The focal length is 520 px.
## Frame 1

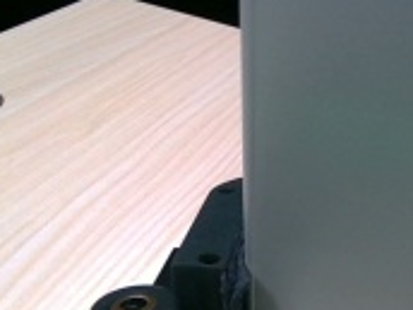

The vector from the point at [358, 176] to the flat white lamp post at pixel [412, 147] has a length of 0.008 m.
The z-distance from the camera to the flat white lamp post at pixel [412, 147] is 0.059 m.
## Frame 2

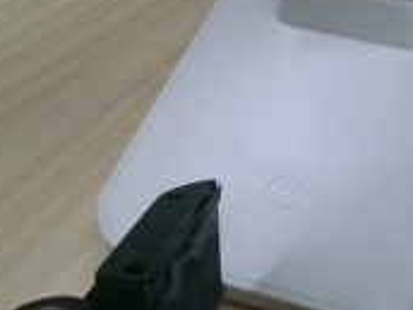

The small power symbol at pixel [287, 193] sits 0.128 m from the camera.
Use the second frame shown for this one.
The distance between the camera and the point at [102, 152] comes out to 0.163 m.
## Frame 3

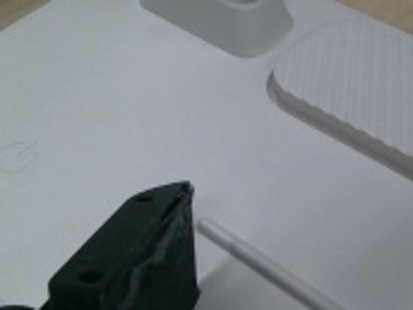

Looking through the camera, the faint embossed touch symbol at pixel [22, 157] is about 0.141 m away.
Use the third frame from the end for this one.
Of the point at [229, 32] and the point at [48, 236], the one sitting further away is the point at [229, 32].
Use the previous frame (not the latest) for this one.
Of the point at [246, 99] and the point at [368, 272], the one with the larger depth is the point at [246, 99].
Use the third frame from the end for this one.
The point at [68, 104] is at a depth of 0.458 m.
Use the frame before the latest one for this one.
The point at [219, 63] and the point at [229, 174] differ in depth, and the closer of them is the point at [229, 174].
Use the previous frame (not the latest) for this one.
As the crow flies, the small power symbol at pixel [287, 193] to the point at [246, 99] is 0.034 m.
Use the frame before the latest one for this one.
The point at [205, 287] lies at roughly 0.085 m from the camera.
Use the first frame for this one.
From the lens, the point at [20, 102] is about 0.464 m away.
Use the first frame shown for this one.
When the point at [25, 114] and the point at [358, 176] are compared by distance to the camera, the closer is the point at [358, 176].
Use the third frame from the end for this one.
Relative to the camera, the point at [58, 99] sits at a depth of 0.465 m.
